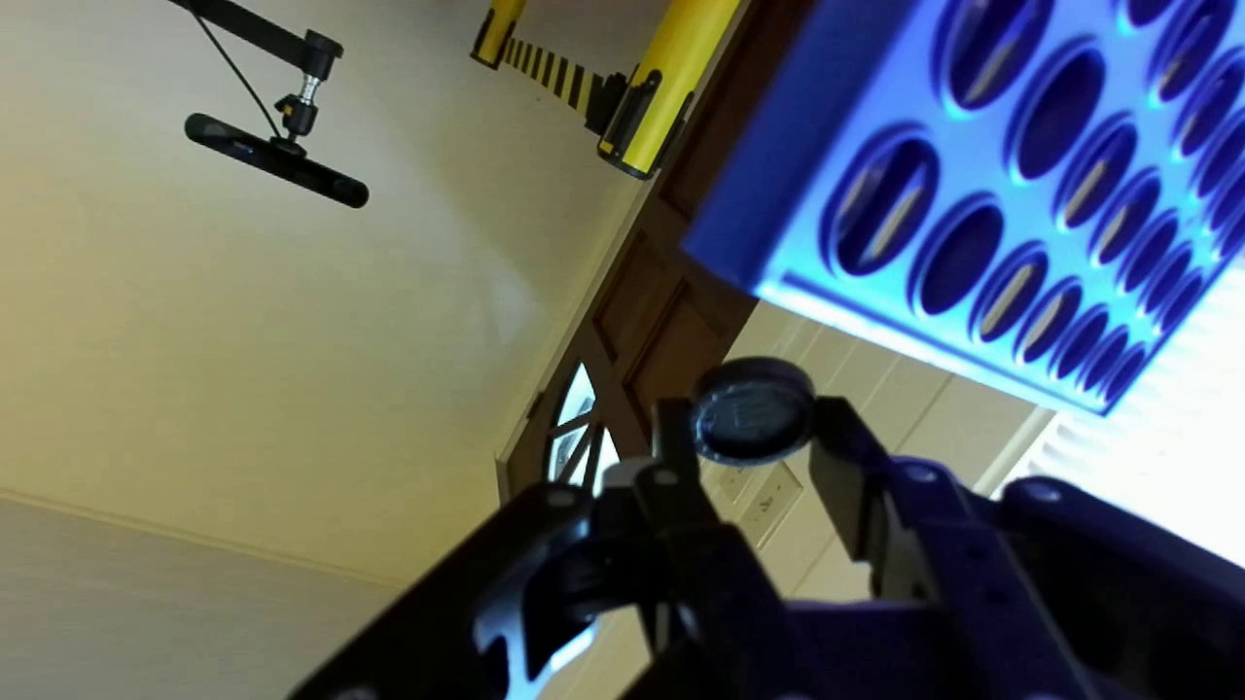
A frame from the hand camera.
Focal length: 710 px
Not the length, the width: how wide is the dark round disc seen at 754,392? Give it in cm. Use a full sentence.
Answer: From the image, the width of the dark round disc seen at 754,392 is estimated at 2.8 cm.
